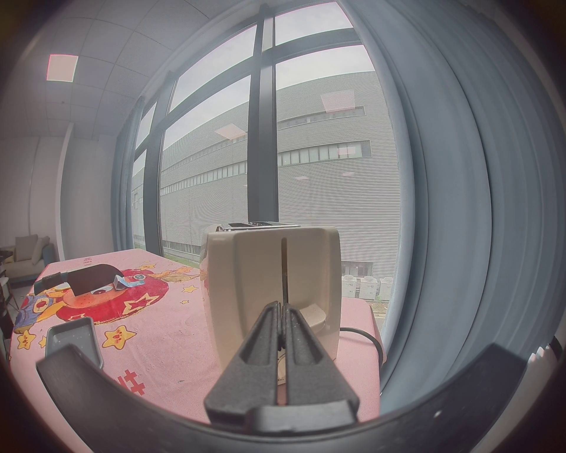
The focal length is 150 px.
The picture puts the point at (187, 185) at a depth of 42.5 inches.
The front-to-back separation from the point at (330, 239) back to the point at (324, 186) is 18.7 inches.
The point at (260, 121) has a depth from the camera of 24.8 inches.
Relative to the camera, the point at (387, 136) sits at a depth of 17.8 inches.
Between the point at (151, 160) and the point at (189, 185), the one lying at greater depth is the point at (151, 160).
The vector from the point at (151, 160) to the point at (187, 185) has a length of 30.9 inches.
